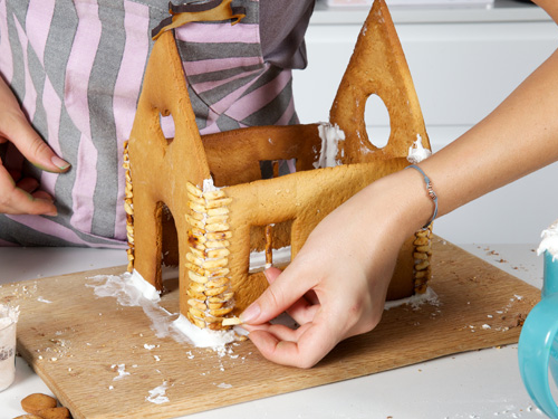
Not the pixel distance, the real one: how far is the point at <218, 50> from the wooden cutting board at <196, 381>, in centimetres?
That's roughly 28 centimetres.
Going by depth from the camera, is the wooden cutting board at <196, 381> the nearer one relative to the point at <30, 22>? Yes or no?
Yes.
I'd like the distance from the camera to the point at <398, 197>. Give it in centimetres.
Its depth is about 82 centimetres.
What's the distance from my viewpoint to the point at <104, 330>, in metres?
Its depth is about 0.87 metres.
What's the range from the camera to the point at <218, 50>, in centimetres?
The camera is 97 centimetres from the point at <218, 50>.
